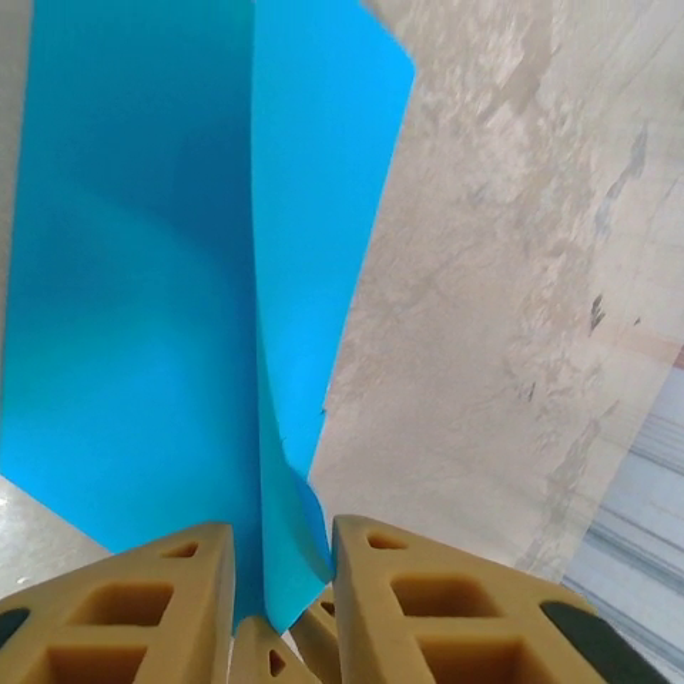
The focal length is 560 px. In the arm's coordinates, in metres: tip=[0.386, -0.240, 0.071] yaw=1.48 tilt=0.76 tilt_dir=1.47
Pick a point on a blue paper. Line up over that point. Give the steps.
Blue paper: pixel (198, 205)
Where the gripper would land: (152, 439)
Gap right in the image ≈ 0.018 m
Gap up in the image ≈ 0.047 m
Image right, in the arm's axes = (cos(yaw), sin(yaw)) = (cos(1.48), sin(1.48)) = (0.091, 0.996)
Image up, in the arm's axes = (-sin(yaw), cos(yaw)) = (-0.996, 0.091)
Move = gap right × image right + gap up × image up = 0.018 × (0.091, 0.996) + 0.047 × (-0.996, 0.091) = (-0.045, 0.022) m
Target = tip + move = (0.386, -0.240) + (-0.045, 0.022) = (0.341, -0.218) m
Distance to move = √((-0.045)² + 0.022²) = 0.050 m
Lined up before moving (within 0.02 m)? 0.050 ≥ 0.02, so no
